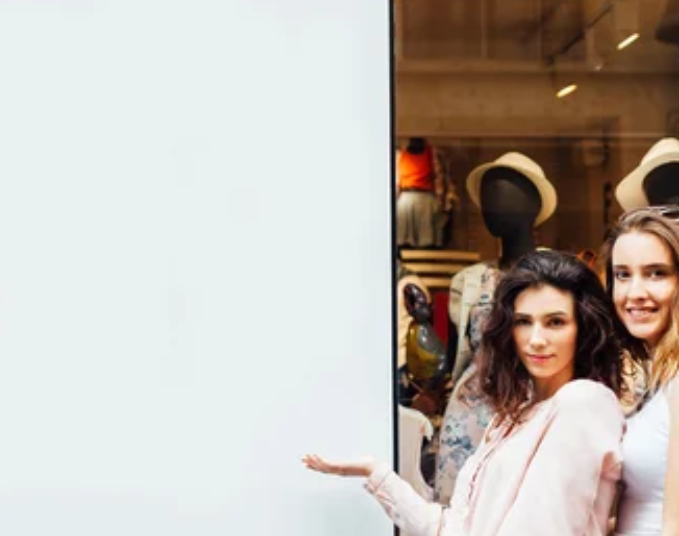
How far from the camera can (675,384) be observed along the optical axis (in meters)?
2.03

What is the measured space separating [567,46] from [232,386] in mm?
1814

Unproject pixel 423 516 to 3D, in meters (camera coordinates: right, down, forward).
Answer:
(0.16, 0.46, 2.29)

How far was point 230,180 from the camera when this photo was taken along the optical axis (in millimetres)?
2398

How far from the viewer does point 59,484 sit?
7.71 ft

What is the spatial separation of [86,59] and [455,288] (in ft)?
4.57

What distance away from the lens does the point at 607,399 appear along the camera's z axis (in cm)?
206

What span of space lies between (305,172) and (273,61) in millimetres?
218

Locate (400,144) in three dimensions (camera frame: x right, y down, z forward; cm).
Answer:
(17, -34, 354)

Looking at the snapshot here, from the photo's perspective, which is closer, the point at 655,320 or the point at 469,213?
the point at 655,320

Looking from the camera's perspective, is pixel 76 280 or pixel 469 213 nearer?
pixel 76 280

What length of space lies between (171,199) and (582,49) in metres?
1.76

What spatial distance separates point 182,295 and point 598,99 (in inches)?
69.1

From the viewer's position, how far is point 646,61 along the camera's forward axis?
376cm

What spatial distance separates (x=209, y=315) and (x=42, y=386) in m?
0.35

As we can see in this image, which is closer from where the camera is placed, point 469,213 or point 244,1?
point 244,1

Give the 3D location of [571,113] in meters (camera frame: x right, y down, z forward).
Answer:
(0.66, -0.44, 3.67)

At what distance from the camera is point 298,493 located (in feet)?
7.81

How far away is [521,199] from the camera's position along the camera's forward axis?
3.57 m

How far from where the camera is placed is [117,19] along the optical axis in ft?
7.90

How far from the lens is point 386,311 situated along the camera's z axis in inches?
93.5
